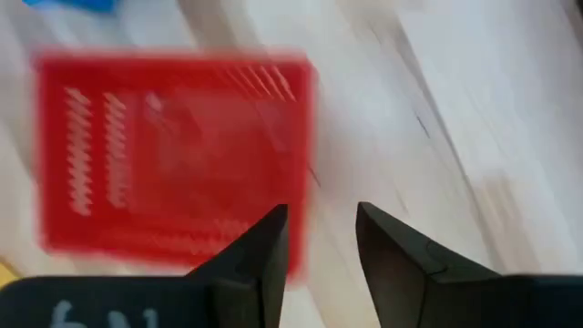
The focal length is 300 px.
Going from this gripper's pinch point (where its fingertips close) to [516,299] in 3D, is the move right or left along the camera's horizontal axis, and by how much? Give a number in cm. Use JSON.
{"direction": "right", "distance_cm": 1.9}

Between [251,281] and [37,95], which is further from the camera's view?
[37,95]

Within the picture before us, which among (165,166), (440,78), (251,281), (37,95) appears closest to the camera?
(251,281)

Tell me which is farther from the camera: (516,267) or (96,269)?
(96,269)

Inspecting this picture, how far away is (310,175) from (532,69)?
0.153 metres

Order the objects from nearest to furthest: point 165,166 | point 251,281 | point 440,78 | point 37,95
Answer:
point 251,281
point 37,95
point 440,78
point 165,166

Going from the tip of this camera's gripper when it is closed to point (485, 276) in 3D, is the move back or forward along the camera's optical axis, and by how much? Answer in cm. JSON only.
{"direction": "back", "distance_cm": 5.2}

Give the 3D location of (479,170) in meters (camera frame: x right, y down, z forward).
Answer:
(0.122, 0.003, 0.190)

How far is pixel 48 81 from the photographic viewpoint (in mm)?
164

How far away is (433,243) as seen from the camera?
0.073 m

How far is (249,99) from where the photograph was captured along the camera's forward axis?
0.668 feet

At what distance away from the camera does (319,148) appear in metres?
0.203

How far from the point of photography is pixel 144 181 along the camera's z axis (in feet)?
0.714

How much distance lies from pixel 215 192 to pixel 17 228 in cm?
17.5

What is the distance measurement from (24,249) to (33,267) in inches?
0.66

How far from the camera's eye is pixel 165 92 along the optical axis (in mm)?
210

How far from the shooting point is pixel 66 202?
6.84 inches

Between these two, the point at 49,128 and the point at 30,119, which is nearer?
the point at 49,128

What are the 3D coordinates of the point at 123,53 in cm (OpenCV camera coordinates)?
(-12.4, -8.3, 21.6)

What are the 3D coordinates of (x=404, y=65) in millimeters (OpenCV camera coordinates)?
(74, -65, 191)

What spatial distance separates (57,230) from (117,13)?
0.512 feet

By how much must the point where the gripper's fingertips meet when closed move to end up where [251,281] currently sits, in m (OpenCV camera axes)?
(-0.018, 0.003, -0.054)

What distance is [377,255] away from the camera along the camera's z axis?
84 mm

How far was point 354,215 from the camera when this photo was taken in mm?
203

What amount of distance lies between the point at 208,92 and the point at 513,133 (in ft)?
0.664

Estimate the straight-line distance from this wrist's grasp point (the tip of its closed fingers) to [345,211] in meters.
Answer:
0.099

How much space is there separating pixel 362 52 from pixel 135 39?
16.3cm
